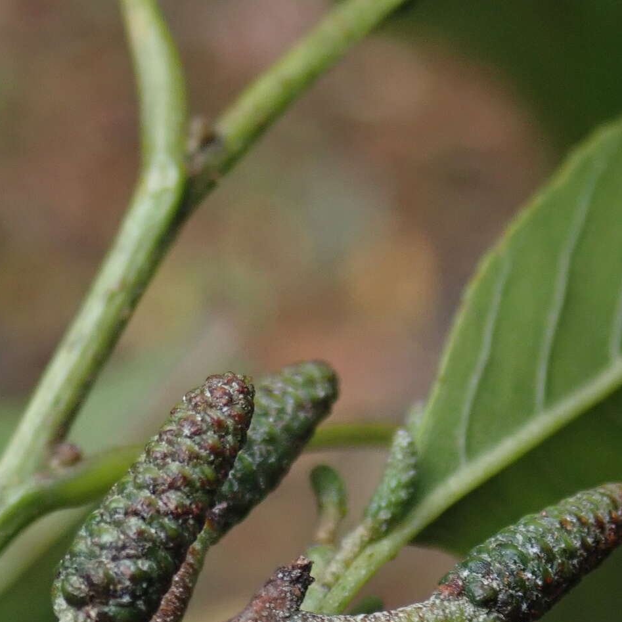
The green cone-like fruit at (155, 510) is at a depth of 0.116 m.
The direct distance between the green cone-like fruit at (155, 510) and pixel (8, 511) works out to 0.036 m.
The camera sees pixel (89, 551) at a depth of 0.116 m.
The range from the camera to pixel (480, 305) is 0.163 m.
The distance from the camera to pixel (8, 511) is 0.149 m.
